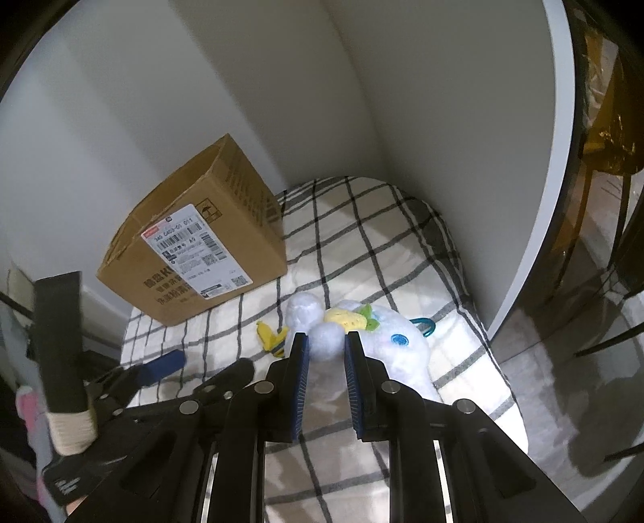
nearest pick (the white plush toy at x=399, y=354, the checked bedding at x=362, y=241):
the white plush toy
